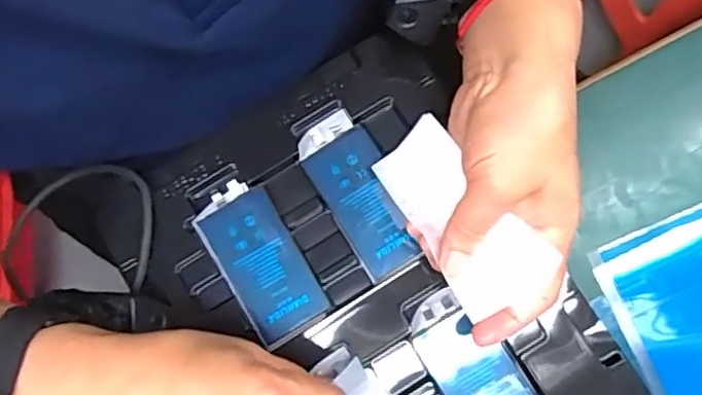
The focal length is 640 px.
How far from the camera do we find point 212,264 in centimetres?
37.9

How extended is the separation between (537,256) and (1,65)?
24.2 centimetres

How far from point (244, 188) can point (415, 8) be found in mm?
145

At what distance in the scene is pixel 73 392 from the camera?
0.284m

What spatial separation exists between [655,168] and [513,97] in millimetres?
170

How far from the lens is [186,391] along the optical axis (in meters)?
0.281

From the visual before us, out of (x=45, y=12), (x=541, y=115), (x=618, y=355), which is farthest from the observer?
(x=618, y=355)

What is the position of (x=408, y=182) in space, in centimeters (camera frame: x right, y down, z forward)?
(3.0, -0.8, 33.7)

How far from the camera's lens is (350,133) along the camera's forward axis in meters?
0.384

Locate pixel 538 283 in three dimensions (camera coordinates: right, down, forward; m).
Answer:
(0.089, 0.041, 0.302)

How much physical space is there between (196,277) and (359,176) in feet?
0.371

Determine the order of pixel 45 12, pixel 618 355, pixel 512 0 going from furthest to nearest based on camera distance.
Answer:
1. pixel 618 355
2. pixel 512 0
3. pixel 45 12

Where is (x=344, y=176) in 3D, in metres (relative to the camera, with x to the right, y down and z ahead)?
(-0.004, -0.013, 0.380)

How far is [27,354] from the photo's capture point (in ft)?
0.946

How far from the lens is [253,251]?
377 millimetres

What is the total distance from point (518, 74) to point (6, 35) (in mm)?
211

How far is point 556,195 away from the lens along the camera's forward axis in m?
0.296

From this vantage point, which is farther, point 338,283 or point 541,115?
point 338,283

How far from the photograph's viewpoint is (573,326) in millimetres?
360

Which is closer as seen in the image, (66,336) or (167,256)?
(66,336)

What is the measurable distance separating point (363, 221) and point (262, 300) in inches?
2.95

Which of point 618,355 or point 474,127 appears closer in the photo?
point 474,127

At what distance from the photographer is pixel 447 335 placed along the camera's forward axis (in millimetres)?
408
